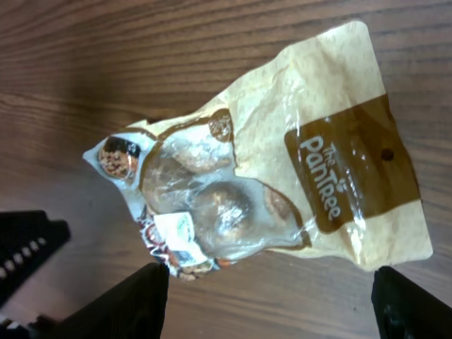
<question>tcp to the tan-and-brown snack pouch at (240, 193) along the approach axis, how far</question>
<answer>~0.095 m</answer>
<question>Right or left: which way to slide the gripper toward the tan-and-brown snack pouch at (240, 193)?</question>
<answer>left</answer>
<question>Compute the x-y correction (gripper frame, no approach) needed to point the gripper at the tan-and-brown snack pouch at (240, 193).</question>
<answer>left by 0.020 m; down by 0.023 m</answer>
